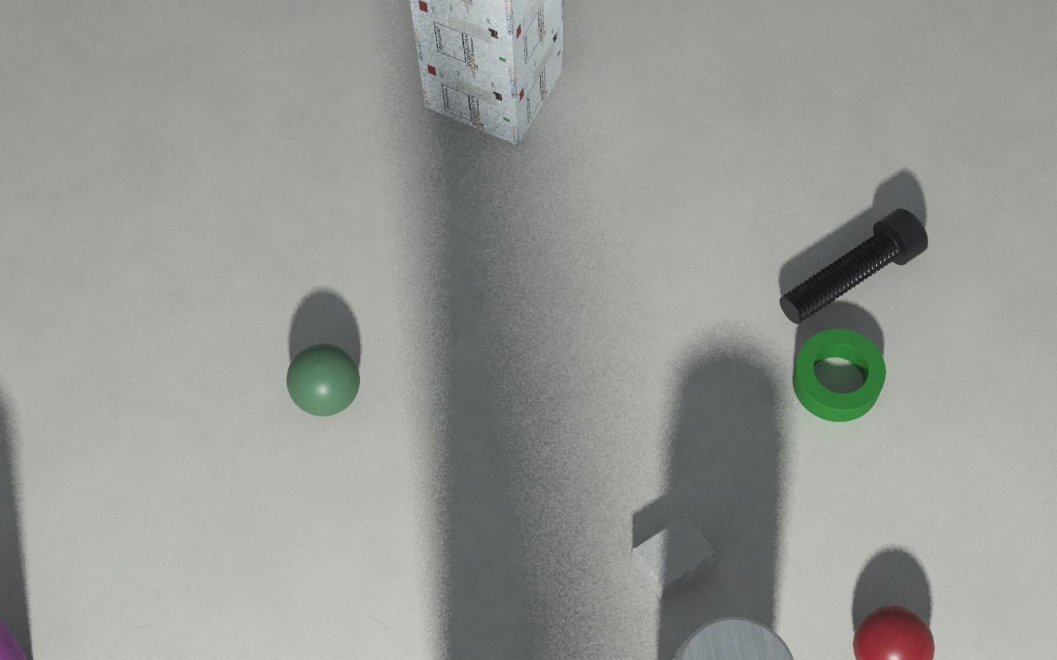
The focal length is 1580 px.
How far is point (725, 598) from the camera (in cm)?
88.1
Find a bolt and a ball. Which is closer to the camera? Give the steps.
Bolt: pixel (858, 264), depth ≈ 94.4 cm
Ball: pixel (893, 636), depth ≈ 82.7 cm
Compare the depths: 82.7 < 94.4
Answer: ball
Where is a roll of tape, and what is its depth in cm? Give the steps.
Position in the image: (847, 351)
Opposite edges: (824, 419), (853, 331)
Size in pixels = √((853 − 824)² + (419 − 331)²) = 93 px
Real size ≈ 5.6 cm
Distance from the camera = focal length × real size / size in pixels = 1580 × 5.6 / 93 = 95.1 cm
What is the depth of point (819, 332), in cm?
93.1
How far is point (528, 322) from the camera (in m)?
0.959
